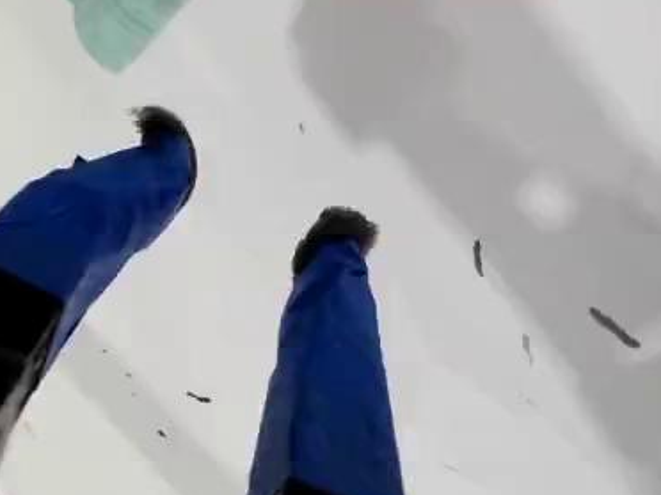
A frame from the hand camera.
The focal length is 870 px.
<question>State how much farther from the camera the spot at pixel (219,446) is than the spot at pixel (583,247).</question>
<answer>4 inches</answer>
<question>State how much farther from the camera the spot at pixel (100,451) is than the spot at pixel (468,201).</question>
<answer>5 inches</answer>
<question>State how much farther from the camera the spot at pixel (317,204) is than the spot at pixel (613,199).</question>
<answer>2 inches</answer>
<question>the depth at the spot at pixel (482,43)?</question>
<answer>9 inches</answer>
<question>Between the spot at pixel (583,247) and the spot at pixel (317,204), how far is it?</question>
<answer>3 inches</answer>
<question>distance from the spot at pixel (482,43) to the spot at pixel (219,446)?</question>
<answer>7 inches</answer>
